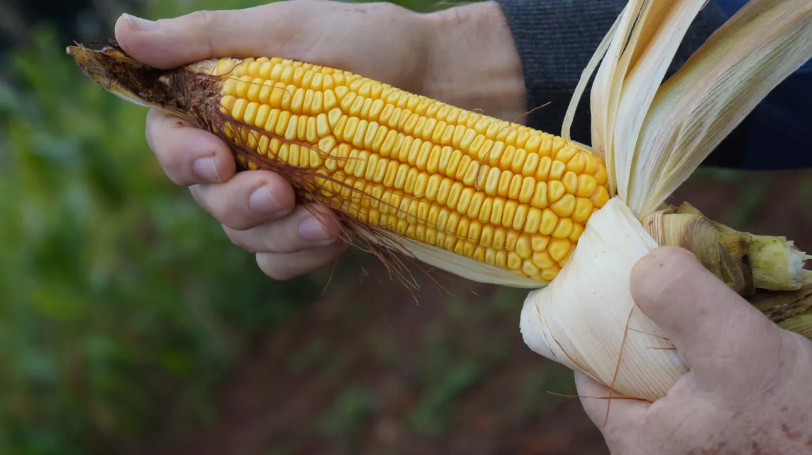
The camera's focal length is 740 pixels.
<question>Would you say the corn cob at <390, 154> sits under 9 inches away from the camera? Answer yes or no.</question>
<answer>no</answer>
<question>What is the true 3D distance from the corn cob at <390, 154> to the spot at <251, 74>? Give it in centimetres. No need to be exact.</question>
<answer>7</answer>
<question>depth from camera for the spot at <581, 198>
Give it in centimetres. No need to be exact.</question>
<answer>29</answer>
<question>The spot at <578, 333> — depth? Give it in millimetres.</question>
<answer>276</answer>
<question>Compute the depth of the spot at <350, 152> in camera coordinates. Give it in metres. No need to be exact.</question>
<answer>0.30</answer>
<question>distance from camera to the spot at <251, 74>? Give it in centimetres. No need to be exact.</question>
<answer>31</answer>
